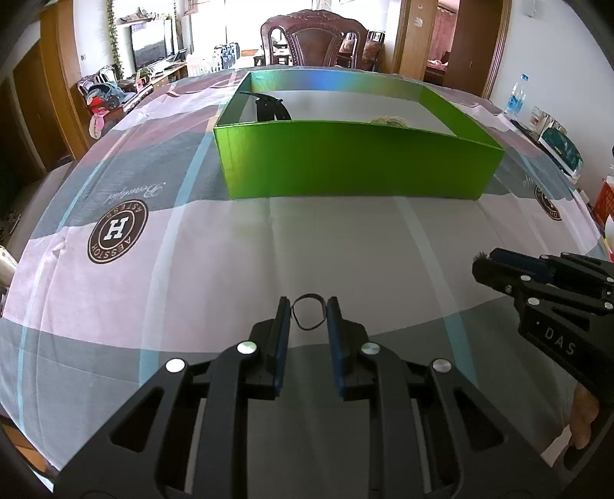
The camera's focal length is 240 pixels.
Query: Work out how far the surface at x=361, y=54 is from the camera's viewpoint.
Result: Around 76.4 cm.
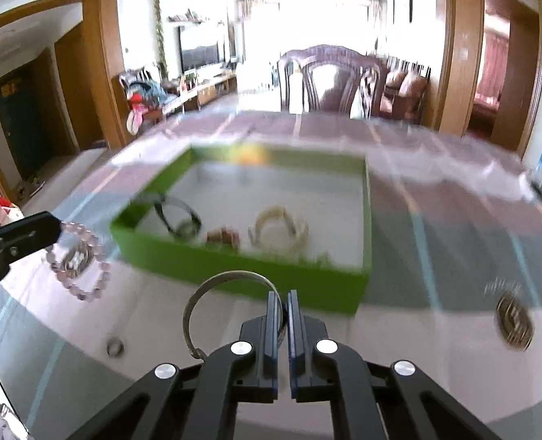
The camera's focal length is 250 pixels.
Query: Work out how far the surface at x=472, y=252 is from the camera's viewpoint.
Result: Around 26.7 cm.
